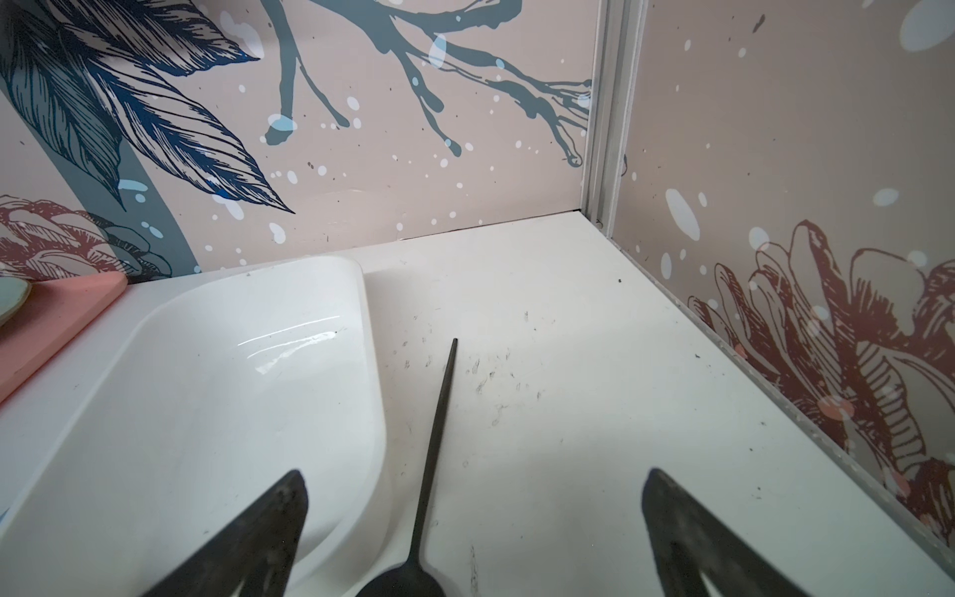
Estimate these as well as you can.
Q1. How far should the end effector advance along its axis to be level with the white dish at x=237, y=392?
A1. Ignoring sideways offset, the white dish at x=237, y=392 is ahead of the fingertips along the gripper's pointing direction by 0.146 m.

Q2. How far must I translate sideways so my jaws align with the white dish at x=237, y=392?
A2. To be in line with the white dish at x=237, y=392, the fingertips should slide 0.195 m to the left.

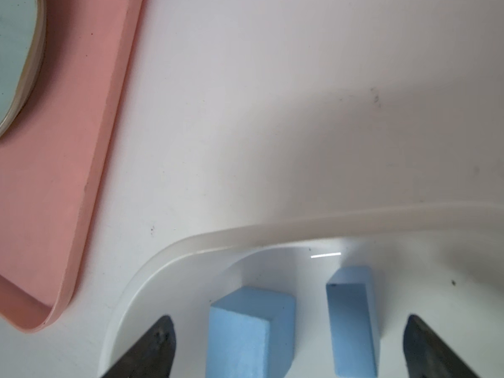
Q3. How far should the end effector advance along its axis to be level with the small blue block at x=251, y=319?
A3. Ignoring sideways offset, the small blue block at x=251, y=319 is ahead of the fingertips along the gripper's pointing direction by 0.015 m.

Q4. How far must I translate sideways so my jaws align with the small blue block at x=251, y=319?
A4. To be in line with the small blue block at x=251, y=319, the fingertips should slide 0.016 m to the left.

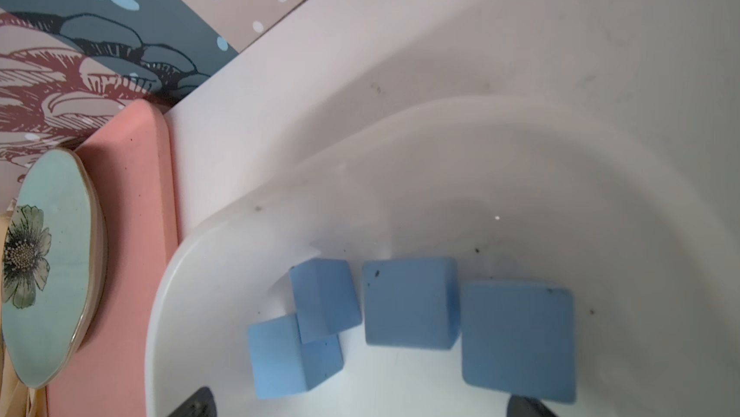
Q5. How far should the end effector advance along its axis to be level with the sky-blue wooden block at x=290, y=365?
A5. Ignoring sideways offset, the sky-blue wooden block at x=290, y=365 is ahead of the fingertips along the gripper's pointing direction by 0.024 m.

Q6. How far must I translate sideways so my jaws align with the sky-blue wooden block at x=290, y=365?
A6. To be in line with the sky-blue wooden block at x=290, y=365, the fingertips should slide 0.030 m to the left.

